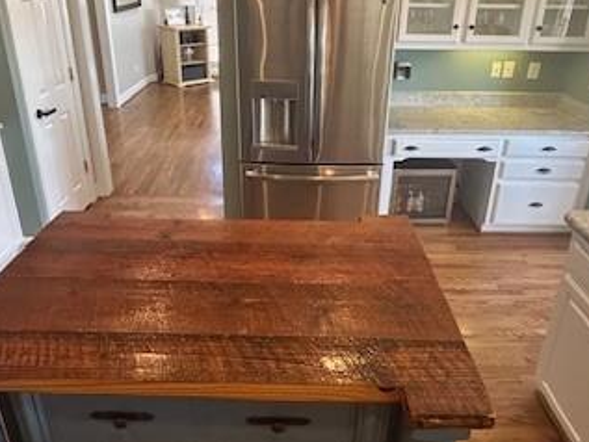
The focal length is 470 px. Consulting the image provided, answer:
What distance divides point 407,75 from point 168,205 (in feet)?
7.11

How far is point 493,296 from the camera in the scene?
2.87 meters

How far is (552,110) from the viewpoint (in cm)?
344

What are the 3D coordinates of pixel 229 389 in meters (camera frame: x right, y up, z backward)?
(-0.13, -0.32, -0.97)

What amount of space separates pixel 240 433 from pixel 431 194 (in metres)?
2.72

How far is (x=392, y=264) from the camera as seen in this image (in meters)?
1.36

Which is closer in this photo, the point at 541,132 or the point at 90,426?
the point at 90,426

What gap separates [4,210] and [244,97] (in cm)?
159

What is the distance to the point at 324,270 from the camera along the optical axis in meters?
1.32

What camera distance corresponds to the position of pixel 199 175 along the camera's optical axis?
438 cm

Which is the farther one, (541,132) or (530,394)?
(541,132)

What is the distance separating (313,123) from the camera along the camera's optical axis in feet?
9.03

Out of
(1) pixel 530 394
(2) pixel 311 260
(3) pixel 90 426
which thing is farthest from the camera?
(1) pixel 530 394

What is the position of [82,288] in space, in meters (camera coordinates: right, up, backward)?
(-0.54, -0.16, -1.23)

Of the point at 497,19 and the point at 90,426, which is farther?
the point at 497,19

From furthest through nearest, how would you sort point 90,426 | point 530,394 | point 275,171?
1. point 275,171
2. point 530,394
3. point 90,426

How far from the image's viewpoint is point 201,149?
16.2 feet

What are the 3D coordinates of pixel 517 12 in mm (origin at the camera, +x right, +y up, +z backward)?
(1514, 1438, -3083)

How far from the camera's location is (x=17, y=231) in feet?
9.82

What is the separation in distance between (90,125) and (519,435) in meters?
3.45

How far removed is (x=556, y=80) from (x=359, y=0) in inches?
76.6

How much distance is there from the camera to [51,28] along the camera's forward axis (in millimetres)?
2964

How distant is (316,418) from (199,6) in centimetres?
819
